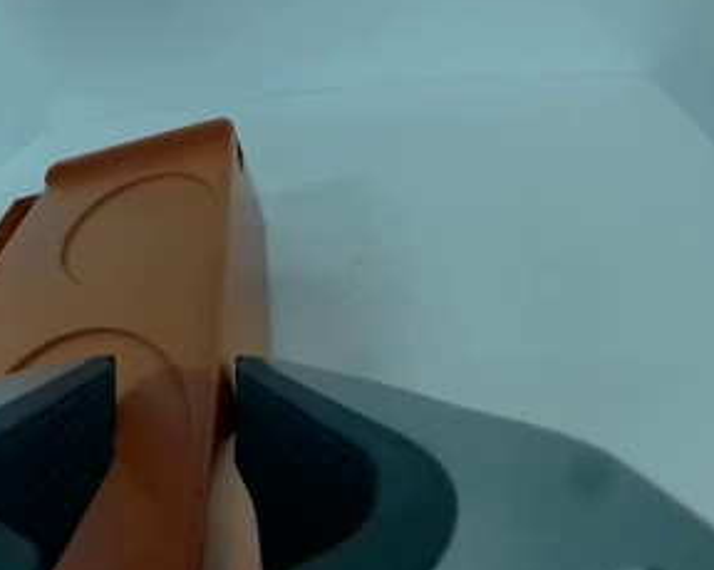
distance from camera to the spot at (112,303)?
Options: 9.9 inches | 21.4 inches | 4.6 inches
4.6 inches
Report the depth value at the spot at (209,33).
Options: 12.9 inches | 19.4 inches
12.9 inches
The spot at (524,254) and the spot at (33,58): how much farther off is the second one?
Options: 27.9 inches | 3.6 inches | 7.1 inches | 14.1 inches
3.6 inches
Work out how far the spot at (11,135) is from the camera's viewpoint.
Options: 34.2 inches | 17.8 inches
17.8 inches
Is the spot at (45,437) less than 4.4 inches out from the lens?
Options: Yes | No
Yes
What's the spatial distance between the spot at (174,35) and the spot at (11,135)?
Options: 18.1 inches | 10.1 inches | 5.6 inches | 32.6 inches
18.1 inches
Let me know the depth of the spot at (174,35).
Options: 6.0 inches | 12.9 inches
12.9 inches
